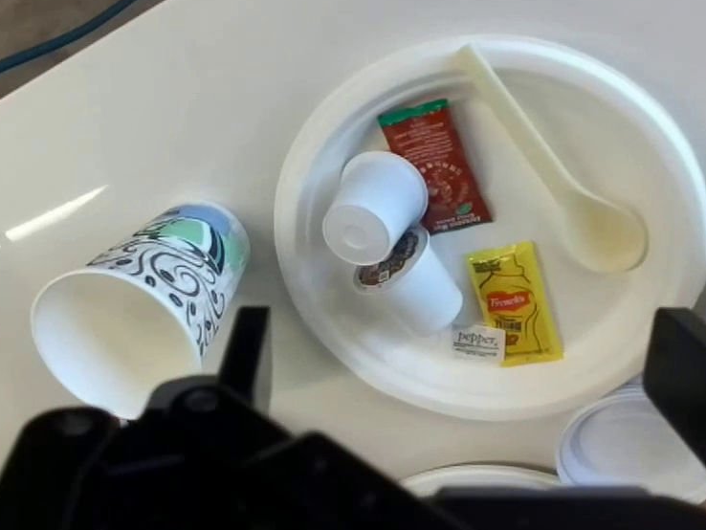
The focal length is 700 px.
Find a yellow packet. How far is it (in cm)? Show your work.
Position in the image: (517, 304)
Edge pixels: (483, 315), (546, 298)
Span in pixels = √((546 − 483)² + (315 − 298)²) = 65 px
True span ≈ 3.7 cm
Distance = focal length × true span / span in pixels = 700 × 3.7 / 65 = 39.8 cm
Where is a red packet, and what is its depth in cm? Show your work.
Position in the image: (437, 167)
Edge pixels: (411, 106), (458, 230)
Span in pixels = √((458 − 411)² + (230 − 106)²) = 133 px
True span ≈ 7.4 cm
Distance = focal length × true span / span in pixels = 700 × 7.4 / 133 = 38.9 cm
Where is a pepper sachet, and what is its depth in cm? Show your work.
Position in the image: (475, 342)
Edge pixels: (450, 338), (504, 347)
Span in pixels = √((504 − 450)² + (347 − 338)²) = 55 px
True span ≈ 3.2 cm
Distance = focal length × true span / span in pixels = 700 × 3.2 / 55 = 40.7 cm
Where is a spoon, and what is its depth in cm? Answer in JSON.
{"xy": [557, 172], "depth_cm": 35.5}
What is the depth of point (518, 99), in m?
0.346
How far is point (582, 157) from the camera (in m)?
0.354
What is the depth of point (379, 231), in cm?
34.9
